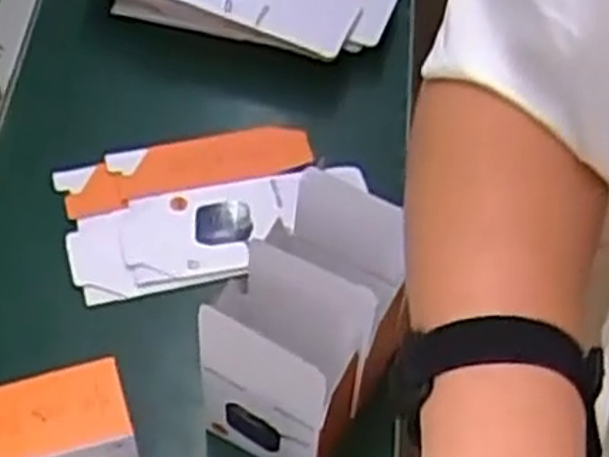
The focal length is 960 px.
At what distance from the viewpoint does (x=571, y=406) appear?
1.106 ft

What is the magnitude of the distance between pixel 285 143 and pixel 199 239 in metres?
0.134

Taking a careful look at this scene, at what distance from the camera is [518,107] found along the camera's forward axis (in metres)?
0.412

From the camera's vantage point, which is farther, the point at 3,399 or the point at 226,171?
the point at 226,171

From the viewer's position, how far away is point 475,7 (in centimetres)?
41.0

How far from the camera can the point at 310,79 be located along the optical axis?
0.985m

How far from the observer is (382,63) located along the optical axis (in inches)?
38.44

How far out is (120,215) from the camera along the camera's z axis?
858 mm

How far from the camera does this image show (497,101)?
16.31 inches

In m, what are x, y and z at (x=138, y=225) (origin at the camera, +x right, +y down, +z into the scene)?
(-0.149, -0.003, 0.856)

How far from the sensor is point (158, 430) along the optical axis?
807 millimetres

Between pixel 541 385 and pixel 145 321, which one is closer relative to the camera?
pixel 541 385

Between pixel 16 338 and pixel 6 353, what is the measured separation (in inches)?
0.74

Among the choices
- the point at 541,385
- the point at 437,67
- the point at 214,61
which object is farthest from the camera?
the point at 214,61

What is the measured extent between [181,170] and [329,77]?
19.1cm

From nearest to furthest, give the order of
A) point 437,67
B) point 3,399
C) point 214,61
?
point 437,67, point 3,399, point 214,61

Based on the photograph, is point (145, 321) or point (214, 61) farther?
point (214, 61)

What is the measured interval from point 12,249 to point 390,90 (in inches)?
15.76

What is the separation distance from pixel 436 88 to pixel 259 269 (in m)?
0.256

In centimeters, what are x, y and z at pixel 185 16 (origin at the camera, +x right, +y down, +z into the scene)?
(-11.7, -20.6, 95.6)

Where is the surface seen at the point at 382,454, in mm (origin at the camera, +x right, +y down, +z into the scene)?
(60, 174, 739)

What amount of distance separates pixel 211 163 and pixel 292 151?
78 millimetres

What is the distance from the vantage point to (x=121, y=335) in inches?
34.43
